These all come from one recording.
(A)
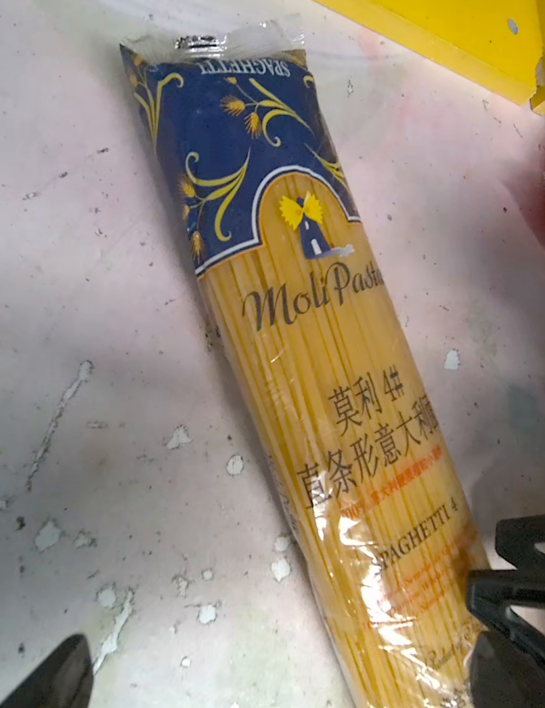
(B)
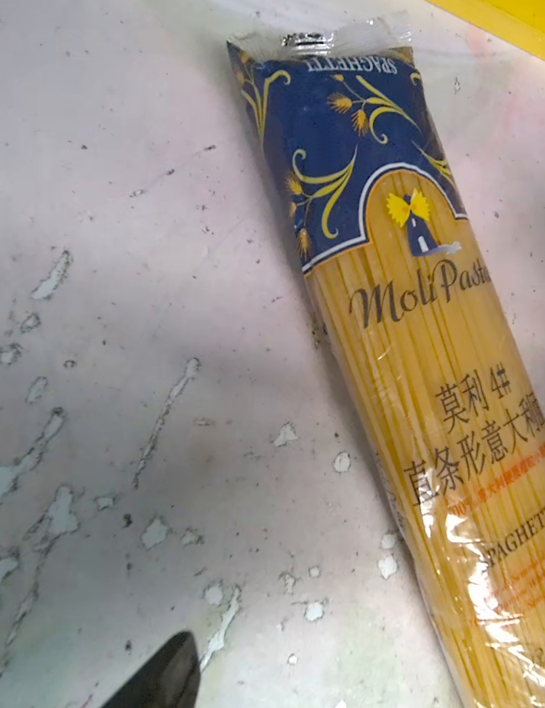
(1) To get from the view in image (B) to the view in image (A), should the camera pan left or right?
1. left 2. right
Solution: 2
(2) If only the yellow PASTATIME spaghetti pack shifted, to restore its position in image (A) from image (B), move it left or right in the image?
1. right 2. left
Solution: 2
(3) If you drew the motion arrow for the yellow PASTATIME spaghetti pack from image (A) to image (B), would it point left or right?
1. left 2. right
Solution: 2
